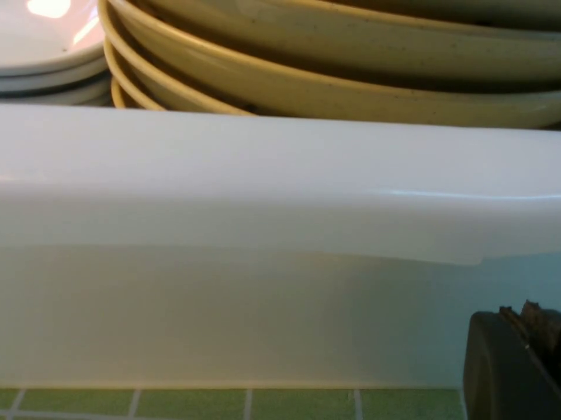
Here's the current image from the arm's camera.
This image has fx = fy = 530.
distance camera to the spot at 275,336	19.1 centimeters
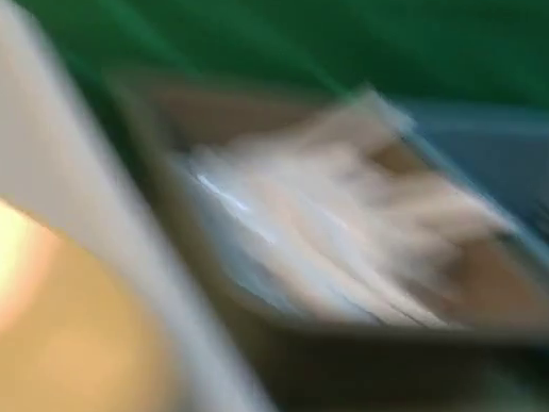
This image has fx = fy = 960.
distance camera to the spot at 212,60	74.0 centimeters
